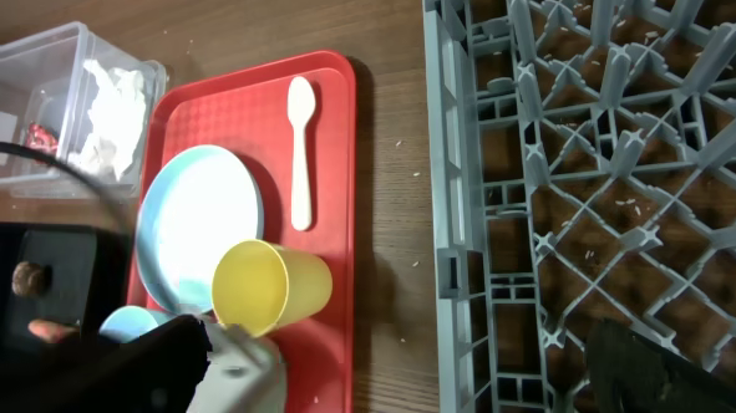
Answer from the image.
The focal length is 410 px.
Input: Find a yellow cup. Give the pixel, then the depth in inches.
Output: <269, 285>, 13.9 inches
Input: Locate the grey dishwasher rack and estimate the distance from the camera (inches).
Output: <598, 152>, 11.5 inches
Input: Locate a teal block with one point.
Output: I don't see any teal block in this image.
